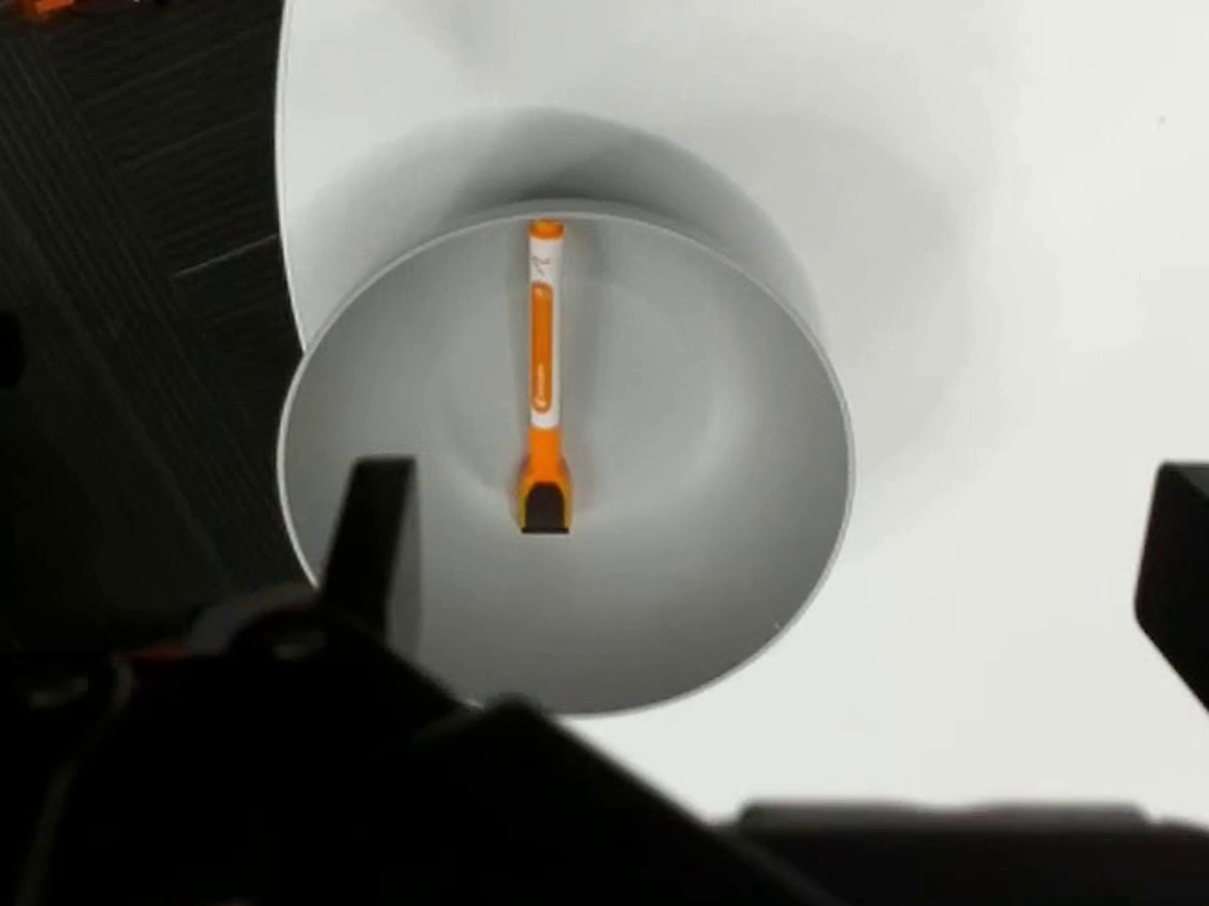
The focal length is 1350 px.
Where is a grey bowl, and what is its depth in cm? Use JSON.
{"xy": [705, 521], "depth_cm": 46.2}
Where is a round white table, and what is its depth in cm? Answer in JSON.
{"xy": [1083, 151], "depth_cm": 41.7}
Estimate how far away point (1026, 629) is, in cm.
49.0
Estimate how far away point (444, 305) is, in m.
0.433
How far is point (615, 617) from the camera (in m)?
0.457
